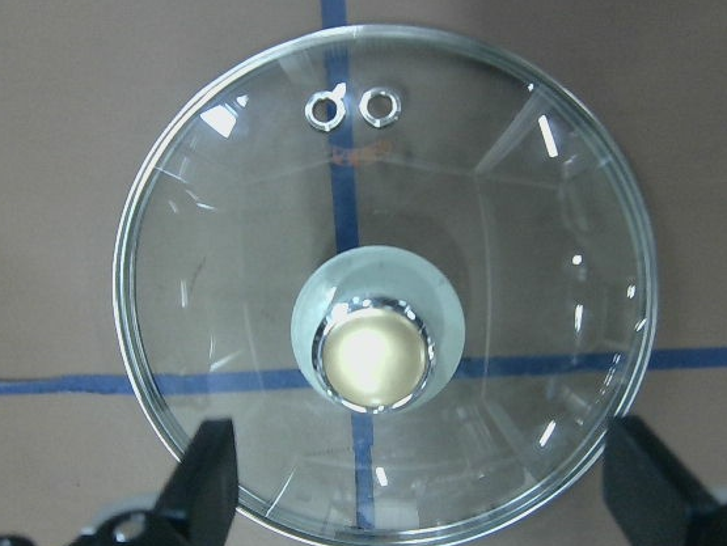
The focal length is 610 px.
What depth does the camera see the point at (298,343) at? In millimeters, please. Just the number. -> 256
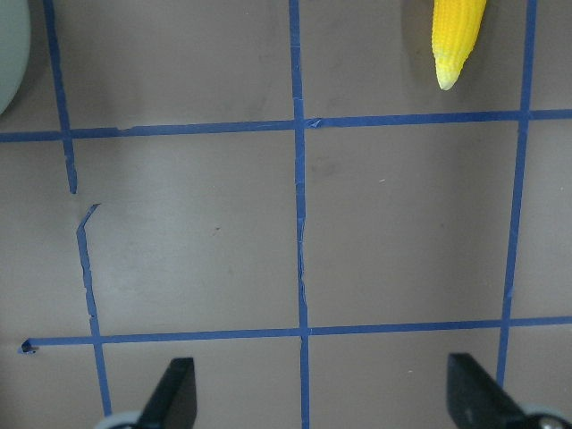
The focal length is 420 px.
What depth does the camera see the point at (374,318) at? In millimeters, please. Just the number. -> 488
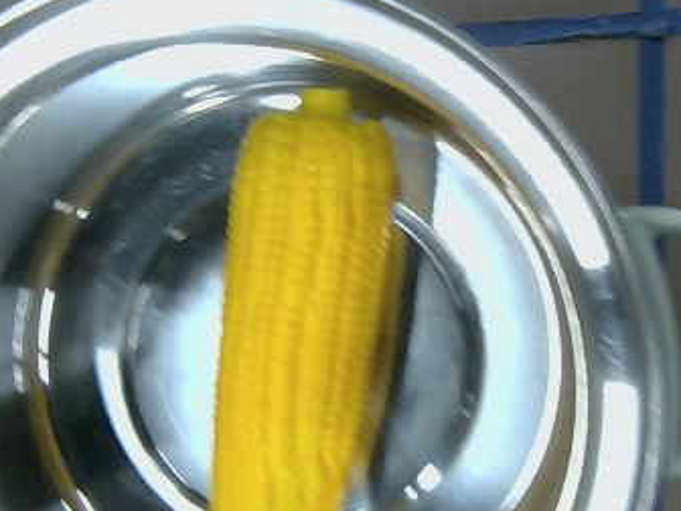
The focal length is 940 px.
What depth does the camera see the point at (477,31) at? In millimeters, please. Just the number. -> 364
